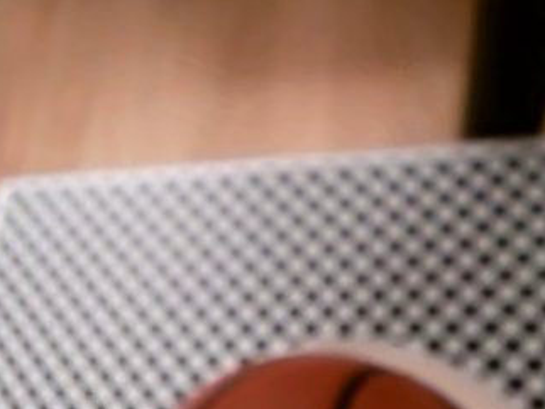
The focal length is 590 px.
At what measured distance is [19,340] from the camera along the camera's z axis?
23.6 centimetres

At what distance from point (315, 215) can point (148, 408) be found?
0.323 feet

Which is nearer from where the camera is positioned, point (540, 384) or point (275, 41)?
point (540, 384)

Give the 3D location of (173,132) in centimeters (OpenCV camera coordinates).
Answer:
(-14.0, -10.1, 83.8)

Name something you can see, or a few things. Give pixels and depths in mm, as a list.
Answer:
- wood floor [178,58]: 879 mm

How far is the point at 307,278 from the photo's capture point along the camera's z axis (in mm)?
225

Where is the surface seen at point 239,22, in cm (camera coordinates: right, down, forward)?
(-4.8, -26.4, 87.8)

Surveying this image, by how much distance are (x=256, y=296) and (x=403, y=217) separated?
64mm

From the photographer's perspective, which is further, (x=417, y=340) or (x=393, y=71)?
(x=393, y=71)

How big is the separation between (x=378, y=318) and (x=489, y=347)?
39 mm

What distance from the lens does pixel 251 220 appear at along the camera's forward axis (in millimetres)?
240

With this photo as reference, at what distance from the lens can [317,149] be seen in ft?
2.568

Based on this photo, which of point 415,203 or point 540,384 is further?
point 415,203

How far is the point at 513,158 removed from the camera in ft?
0.750

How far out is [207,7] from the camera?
900mm

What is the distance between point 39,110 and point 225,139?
307 millimetres

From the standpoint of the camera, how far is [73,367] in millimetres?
227

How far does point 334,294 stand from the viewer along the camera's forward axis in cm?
22.0
